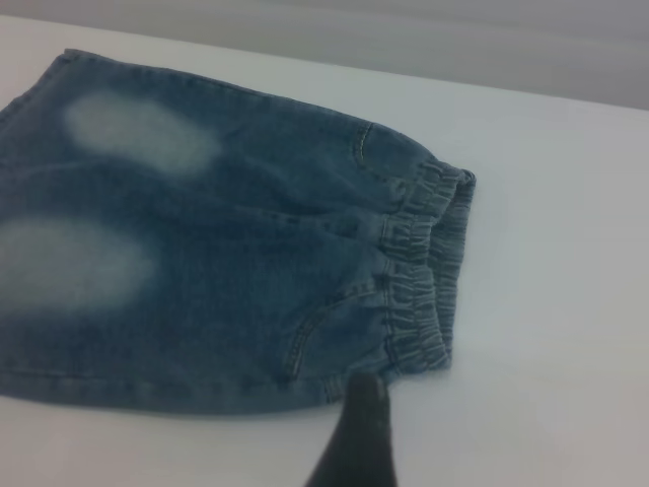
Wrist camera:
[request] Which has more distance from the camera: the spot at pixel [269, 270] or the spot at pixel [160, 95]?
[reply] The spot at pixel [160, 95]
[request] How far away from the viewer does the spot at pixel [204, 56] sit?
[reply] 0.779 m
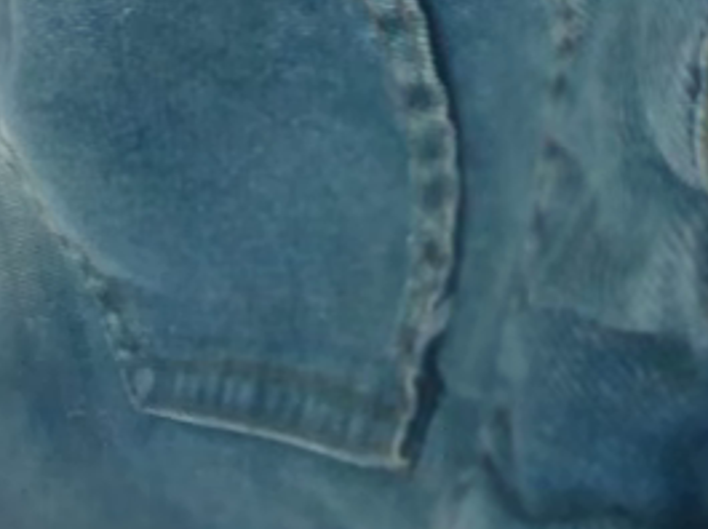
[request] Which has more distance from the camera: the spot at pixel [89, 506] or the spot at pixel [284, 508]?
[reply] The spot at pixel [89, 506]
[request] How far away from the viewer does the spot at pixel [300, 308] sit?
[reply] 0.262 m
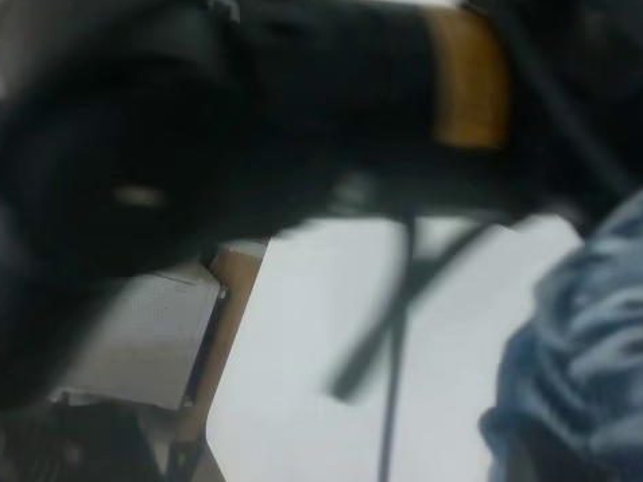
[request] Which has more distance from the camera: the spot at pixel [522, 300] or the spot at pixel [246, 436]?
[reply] The spot at pixel [246, 436]
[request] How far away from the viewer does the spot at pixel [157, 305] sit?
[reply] 3.329 m
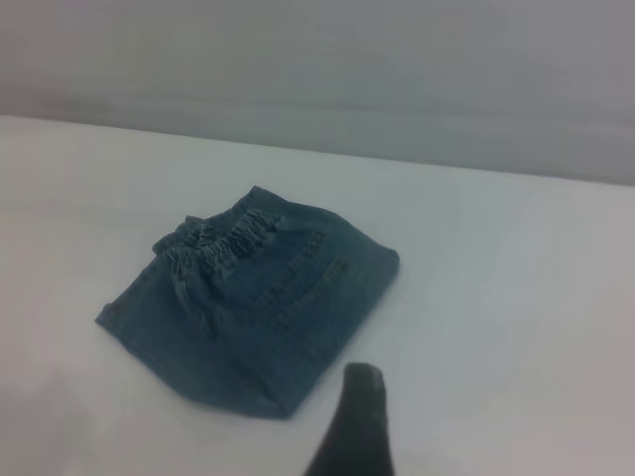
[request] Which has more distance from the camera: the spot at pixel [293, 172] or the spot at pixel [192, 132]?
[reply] The spot at pixel [192, 132]
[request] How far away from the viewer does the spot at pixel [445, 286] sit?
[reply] 0.708 m
